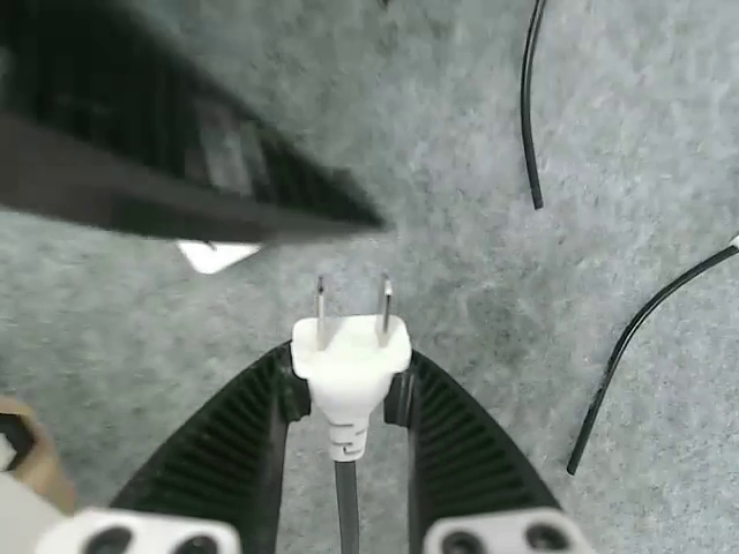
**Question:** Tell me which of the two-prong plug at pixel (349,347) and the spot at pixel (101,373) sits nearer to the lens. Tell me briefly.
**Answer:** Looks like the two-prong plug at pixel (349,347).

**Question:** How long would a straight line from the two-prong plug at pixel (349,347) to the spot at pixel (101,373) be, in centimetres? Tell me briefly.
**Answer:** Around 12.0 centimeters, point to point.

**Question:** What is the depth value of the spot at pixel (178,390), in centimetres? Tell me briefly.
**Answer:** Roughly 19.6 centimeters.

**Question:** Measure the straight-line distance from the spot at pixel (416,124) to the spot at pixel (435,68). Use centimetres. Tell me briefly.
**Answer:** Close to 1.9 centimeters.

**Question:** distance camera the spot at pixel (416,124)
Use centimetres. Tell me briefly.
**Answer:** 18.5 centimeters from the camera.

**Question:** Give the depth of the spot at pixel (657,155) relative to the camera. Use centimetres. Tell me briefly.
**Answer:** The spot at pixel (657,155) sits about 21.1 centimeters away.

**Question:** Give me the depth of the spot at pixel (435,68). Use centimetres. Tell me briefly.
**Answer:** 18.1 centimeters, roughly.

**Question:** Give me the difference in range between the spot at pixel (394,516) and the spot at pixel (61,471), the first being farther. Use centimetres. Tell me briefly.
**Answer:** Roughly 4.3 centimeters farther from the camera.

